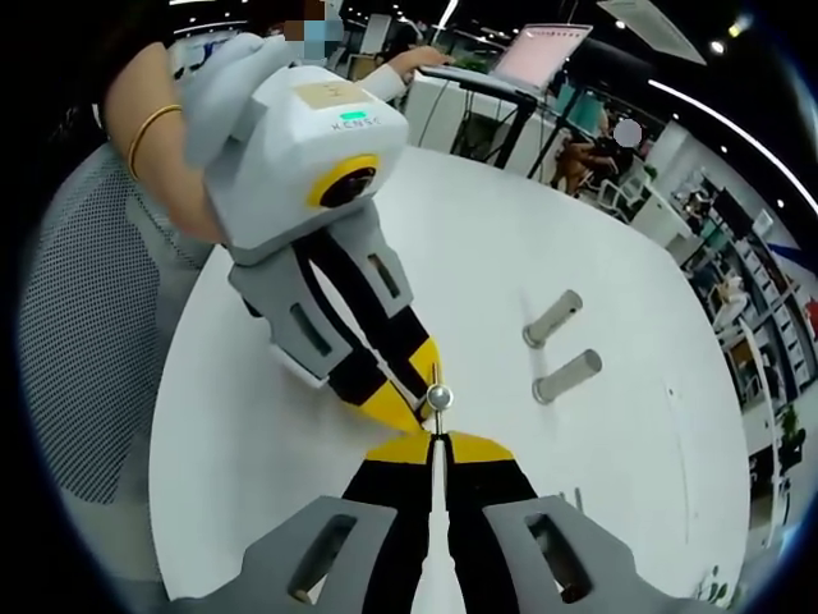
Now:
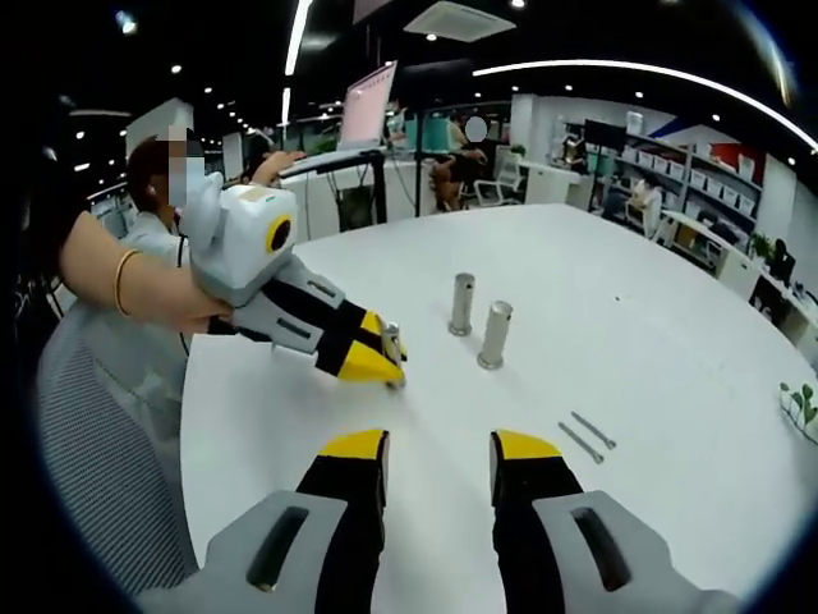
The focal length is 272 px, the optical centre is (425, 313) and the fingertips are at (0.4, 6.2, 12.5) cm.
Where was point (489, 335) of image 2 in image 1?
[562, 372]
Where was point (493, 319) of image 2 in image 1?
[578, 363]
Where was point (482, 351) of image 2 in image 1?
[543, 379]
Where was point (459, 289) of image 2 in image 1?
[560, 306]
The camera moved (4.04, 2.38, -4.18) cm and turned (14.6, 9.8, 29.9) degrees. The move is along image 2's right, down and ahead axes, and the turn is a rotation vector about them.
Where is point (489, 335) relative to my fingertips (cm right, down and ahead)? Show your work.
Same point in image 1: (562, 372)
Lens distortion: too large to triangulate
Depth: about 23.1 cm
Right of the camera = (x - centre x) * depth / focal length = (489 - 425) * 23.1 / 272 = 5.4 cm
Down from the camera = (y - centre y) * depth / focal length = (335 - 313) * 23.1 / 272 = 1.9 cm
Offset = (right, down, depth) - fingertips = (5.4, 1.9, 23.1) - (0.4, 6.2, 12.5) = (5.0, -4.3, 10.6) cm
Between the fingers? no
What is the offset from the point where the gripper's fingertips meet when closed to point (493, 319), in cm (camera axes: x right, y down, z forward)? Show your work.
Same point in image 1: (578, 363)
Lens distortion: too large to triangulate
Depth: about 21.9 cm
Right of the camera = (x - centre x) * depth / focal length = (493 - 425) * 21.9 / 272 = 5.5 cm
Down from the camera = (y - centre y) * depth / focal length = (319 - 313) * 21.9 / 272 = 0.5 cm
Offset = (right, down, depth) - fingertips = (5.5, 0.5, 21.9) - (0.4, 6.2, 12.5) = (5.1, -5.7, 9.4) cm
Between the fingers? no
